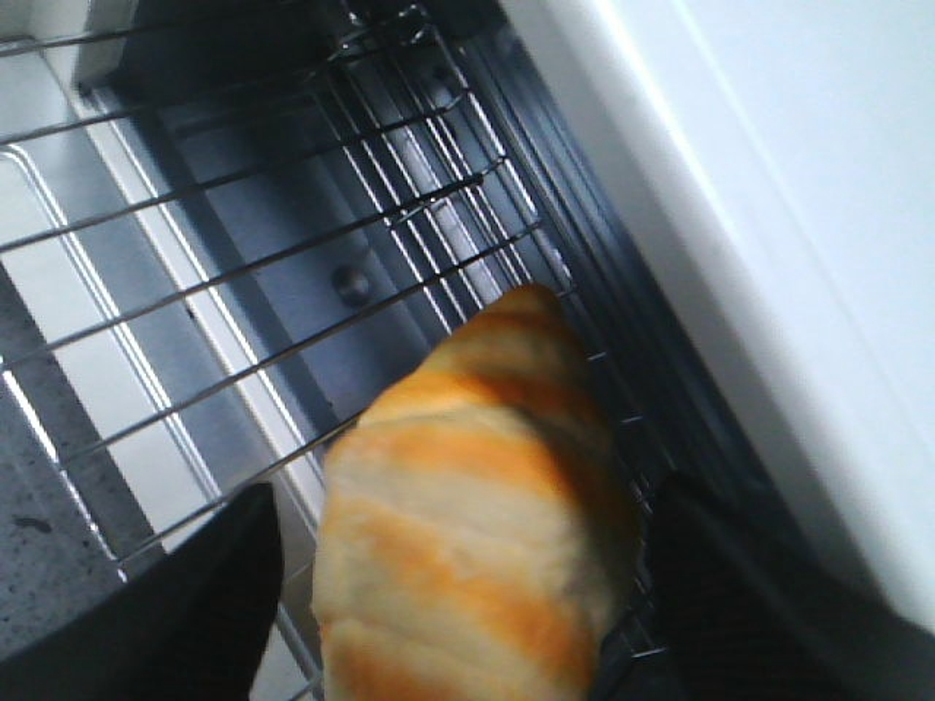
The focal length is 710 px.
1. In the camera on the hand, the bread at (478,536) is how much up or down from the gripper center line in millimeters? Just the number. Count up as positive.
-15
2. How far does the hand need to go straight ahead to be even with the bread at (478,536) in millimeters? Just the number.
19
